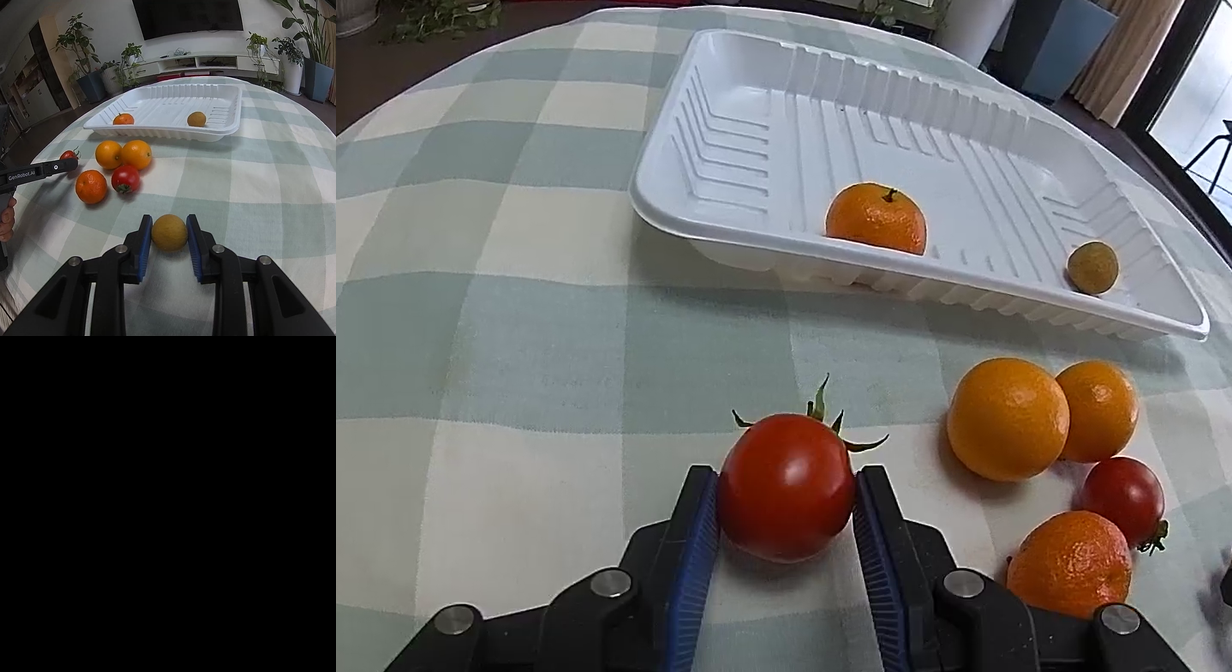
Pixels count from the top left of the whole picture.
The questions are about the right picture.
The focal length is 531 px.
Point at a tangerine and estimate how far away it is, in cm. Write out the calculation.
Position in the image: (877, 218)
Edge pixels: (830, 205), (925, 224)
Apparent span = √((925 - 830)² + (224 - 205)²) = 97 px
True span ≈ 3.7 cm
Depth = focal length · true span / apparent span = 531 · 3.7 / 97 = 20.3 cm
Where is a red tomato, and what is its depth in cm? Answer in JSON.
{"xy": [788, 499], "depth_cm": 10.1}
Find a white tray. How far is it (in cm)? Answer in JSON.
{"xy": [717, 143], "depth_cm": 25.3}
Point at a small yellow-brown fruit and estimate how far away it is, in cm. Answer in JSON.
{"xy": [1091, 268], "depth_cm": 23.9}
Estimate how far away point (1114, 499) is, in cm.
14.9
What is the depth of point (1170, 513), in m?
0.175
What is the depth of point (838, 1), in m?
1.873
